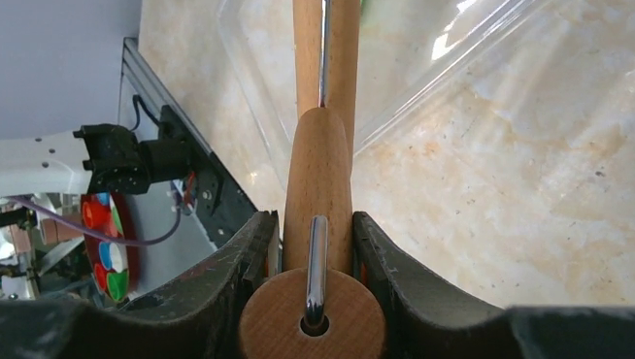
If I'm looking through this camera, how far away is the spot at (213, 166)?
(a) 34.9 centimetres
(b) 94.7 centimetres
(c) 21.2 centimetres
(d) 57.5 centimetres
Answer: d
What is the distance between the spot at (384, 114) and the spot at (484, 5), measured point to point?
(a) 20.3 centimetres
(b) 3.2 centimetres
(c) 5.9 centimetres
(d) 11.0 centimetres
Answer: d
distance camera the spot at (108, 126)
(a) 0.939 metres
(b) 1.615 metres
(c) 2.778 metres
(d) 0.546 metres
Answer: d
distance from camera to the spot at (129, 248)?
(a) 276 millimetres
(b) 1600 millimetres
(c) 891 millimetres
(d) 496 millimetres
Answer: c
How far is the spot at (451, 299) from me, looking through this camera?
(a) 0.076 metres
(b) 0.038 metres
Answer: a
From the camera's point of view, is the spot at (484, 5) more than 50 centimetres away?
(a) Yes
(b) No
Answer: b
